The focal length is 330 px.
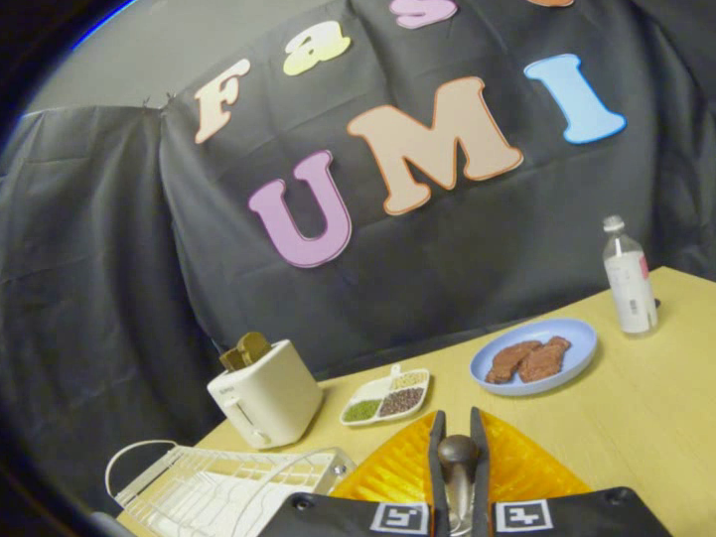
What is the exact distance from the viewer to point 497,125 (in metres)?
0.66

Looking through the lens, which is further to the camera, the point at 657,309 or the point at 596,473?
the point at 657,309

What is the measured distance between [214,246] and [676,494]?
121.1 cm

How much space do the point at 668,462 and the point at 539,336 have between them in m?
0.36

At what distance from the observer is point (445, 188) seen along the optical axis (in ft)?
2.40

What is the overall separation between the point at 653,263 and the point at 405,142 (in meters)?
0.70

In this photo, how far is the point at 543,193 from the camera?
636mm

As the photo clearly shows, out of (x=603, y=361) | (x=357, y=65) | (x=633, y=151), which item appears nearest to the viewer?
(x=603, y=361)

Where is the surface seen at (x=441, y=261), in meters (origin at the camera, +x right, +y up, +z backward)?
(0.199, 0.020, -0.766)

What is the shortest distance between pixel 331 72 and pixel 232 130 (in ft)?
1.27

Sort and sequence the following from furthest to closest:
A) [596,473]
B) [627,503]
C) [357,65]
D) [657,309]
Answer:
1. [357,65]
2. [657,309]
3. [596,473]
4. [627,503]

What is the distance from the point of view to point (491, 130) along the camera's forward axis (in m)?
0.66

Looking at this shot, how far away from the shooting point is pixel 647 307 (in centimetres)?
30.5

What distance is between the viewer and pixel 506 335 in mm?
514

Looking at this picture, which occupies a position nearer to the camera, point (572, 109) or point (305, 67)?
point (572, 109)

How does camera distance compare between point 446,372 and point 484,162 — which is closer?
point 446,372

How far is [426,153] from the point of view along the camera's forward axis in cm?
73.4

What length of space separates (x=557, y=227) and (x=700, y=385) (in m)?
0.54

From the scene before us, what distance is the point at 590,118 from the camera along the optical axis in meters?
0.54

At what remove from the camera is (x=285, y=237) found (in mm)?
928

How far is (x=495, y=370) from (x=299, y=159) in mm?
786

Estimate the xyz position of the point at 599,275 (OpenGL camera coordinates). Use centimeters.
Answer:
(54.2, -1.1, -59.4)

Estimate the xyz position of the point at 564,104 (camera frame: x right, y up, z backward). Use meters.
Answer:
(0.441, 0.469, -0.566)
